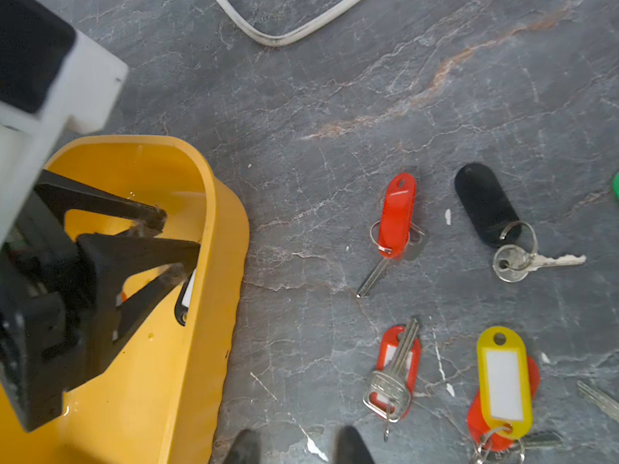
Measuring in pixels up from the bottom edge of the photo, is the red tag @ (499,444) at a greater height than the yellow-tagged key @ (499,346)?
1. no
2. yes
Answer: 1
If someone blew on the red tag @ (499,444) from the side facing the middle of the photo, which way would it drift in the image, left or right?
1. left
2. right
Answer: 2
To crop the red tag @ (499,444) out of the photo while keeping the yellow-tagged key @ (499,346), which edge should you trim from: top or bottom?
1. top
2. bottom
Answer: 2
